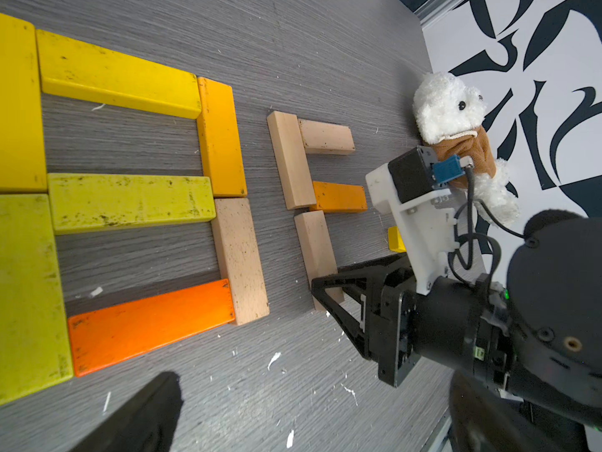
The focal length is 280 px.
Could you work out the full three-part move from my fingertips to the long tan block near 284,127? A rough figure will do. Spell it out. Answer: Left by twenty-one millimetres, then up by forty-nine millimetres, then forward by two hundred twenty-five millimetres
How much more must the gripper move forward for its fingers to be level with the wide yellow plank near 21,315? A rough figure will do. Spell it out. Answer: Thirty-eight millimetres
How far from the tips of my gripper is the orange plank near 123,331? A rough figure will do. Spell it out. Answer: One hundred nineteen millimetres
